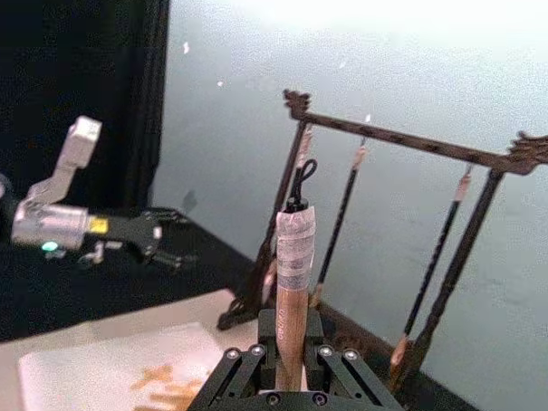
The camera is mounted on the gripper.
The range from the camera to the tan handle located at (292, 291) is 0.13 m.
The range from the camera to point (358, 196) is 0.64 m.
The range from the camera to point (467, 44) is 0.51 m.
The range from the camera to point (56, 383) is 0.38 m.
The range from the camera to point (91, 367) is 0.42 m.
